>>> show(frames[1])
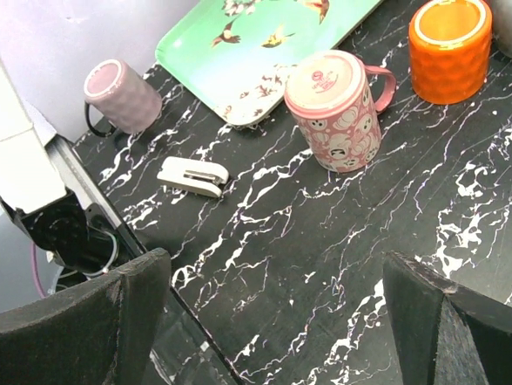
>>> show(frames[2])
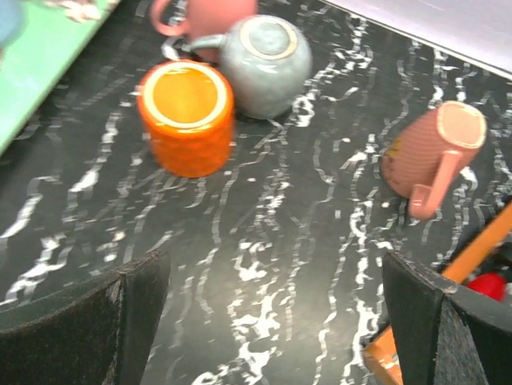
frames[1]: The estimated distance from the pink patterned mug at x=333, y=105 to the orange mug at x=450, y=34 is 151 mm.
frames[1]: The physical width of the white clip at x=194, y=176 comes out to 43 mm.
